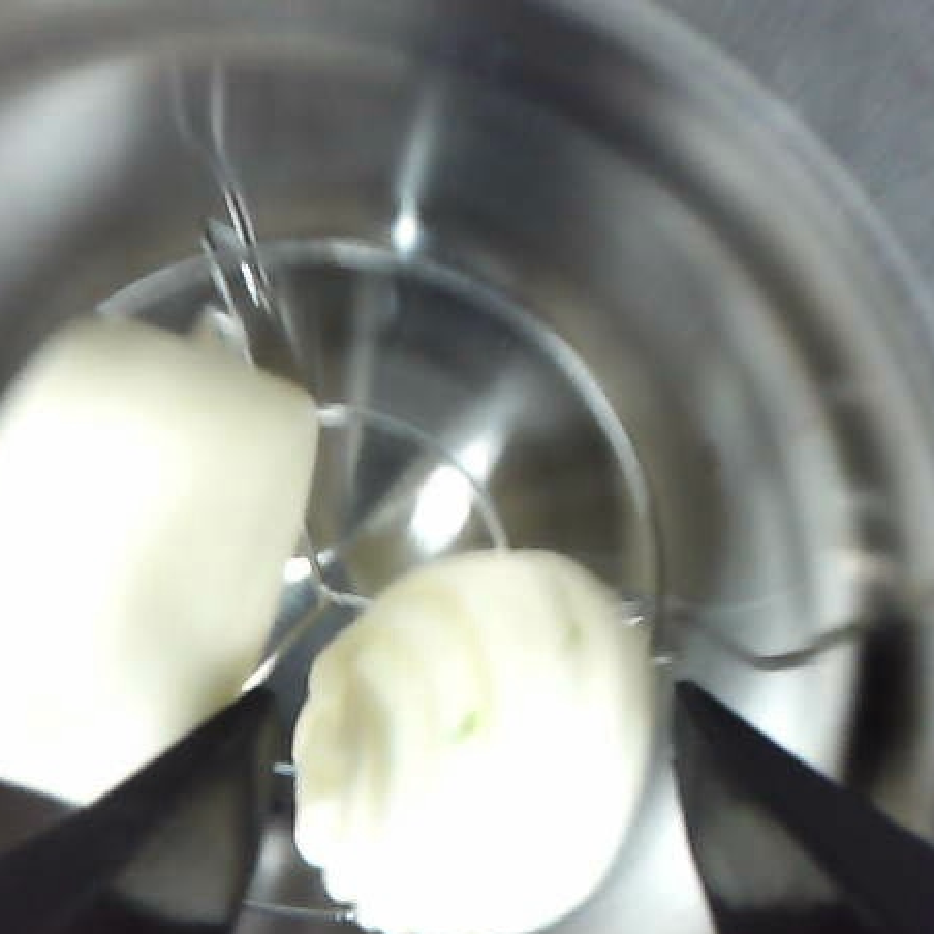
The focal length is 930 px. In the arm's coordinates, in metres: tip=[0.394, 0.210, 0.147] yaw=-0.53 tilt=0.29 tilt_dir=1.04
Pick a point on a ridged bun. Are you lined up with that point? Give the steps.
Ridged bun: at (478, 744)
Going straight down, the gripper lands at: (480, 716)
Gap right in the picture ≈ 0.000 m
Gap up in the picture ≈ -0.001 m
Picture right, in the arm's axes = (cos(yaw), sin(yaw)) = (cos(-0.53), sin(-0.53)) = (0.863, -0.506)
Picture up, in the arm's axes = (-sin(yaw), cos(yaw)) = (0.506, 0.863)
Move = gap right × picture right + gap up × picture up = 0.000 × (0.863, -0.506) + (-0.001) × (0.506, 0.863) = (-0.001, -0.001) m
New position = tip + move = (0.394, 0.210) + (-0.001, -0.001) = (0.393, 0.209) m
Distance to move = √((-0.001)² + (-0.001)²) = 0.001 m
Lined up (within 0.02 m)? 0.001 < 0.02, so yes
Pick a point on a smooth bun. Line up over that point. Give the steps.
Smooth bun: at (108, 558)
Going straight down, the gripper lands at: (480, 716)
Gap right in the picture ≈ -0.043 m
Gap up in the picture ≈ 0.022 m
Picture right, in the arm's axes = (cos(yaw), sin(yaw)) = (cos(-0.53), sin(-0.53)) = (0.863, -0.506)
Picture up, in the arm's axes = (-sin(yaw), cos(yaw)) = (0.506, 0.863)
Move = gap right × picture right + gap up × picture up = -0.043 × (0.863, -0.506) + 0.022 × (0.506, 0.863) = (-0.026, 0.041) m
New position = tip + move = (0.394, 0.210) + (-0.026, 0.041) = (0.368, 0.251) m
Distance to move = √((-0.026)² + 0.041²) = 0.049 m
Lined up before the move (within 0.02 m)? 0.049 ≥ 0.02, so no
